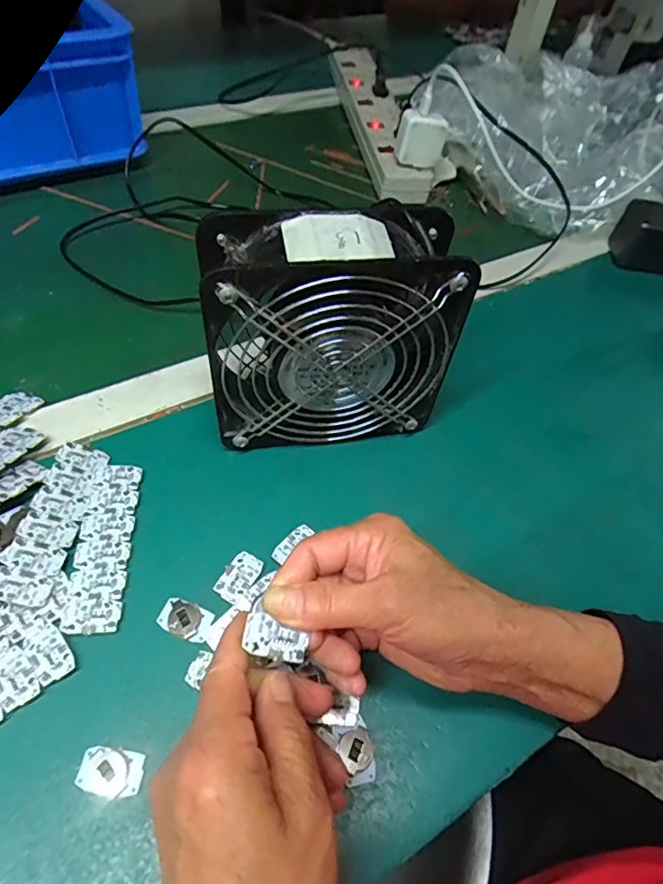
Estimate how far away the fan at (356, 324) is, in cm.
32.4
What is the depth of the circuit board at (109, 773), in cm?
24.2
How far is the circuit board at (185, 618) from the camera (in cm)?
28.6
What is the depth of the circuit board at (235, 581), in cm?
30.3
